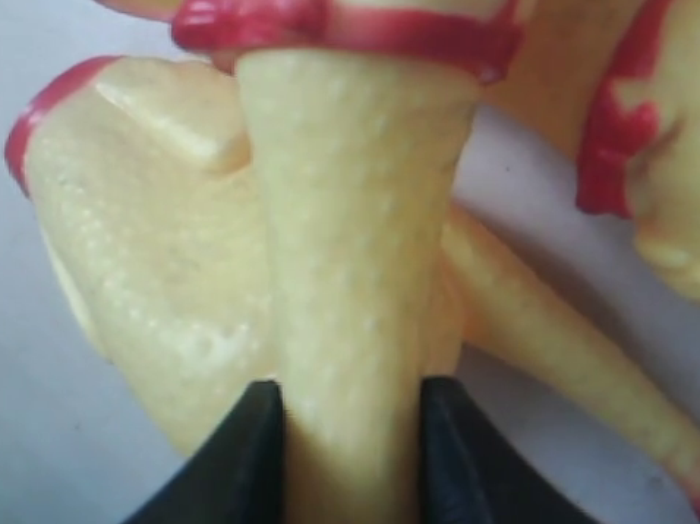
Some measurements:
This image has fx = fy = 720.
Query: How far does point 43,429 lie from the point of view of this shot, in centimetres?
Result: About 27.3 centimetres
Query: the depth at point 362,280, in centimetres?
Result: About 9.6 centimetres
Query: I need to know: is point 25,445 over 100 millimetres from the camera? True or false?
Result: True
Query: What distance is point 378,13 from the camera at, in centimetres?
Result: About 8.1 centimetres
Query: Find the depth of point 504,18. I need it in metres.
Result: About 0.087 metres
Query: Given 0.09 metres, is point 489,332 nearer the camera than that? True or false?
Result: False
